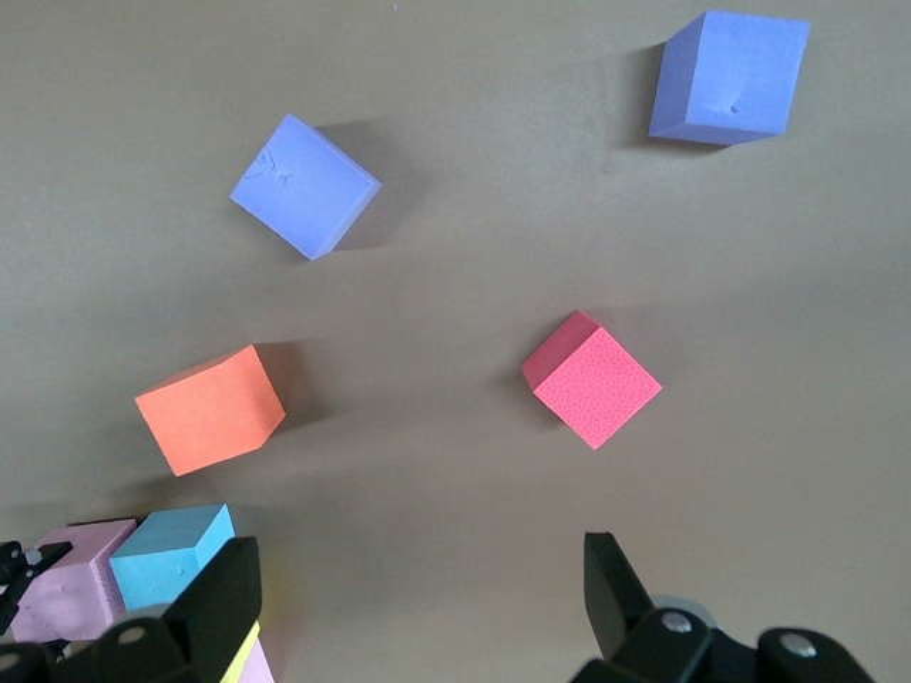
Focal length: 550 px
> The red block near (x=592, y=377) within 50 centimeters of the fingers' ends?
yes
